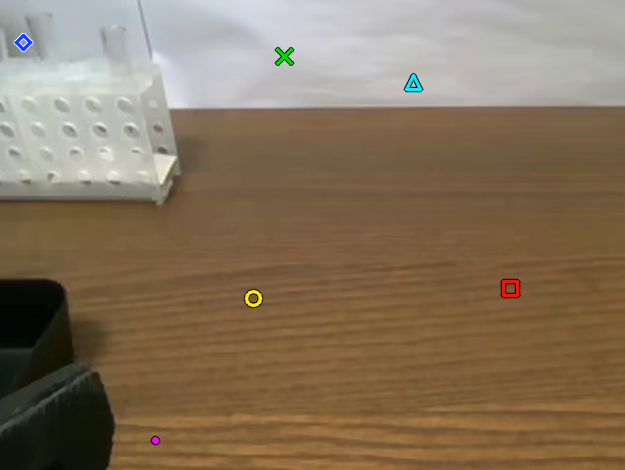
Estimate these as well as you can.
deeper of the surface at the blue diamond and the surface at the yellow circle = the surface at the blue diamond
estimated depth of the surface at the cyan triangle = 60.7 cm
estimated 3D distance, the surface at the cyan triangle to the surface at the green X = 12.8 cm
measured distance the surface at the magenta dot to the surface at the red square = 22.0 cm
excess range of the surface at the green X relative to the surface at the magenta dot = 29.0 cm
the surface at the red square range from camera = 38.2 cm
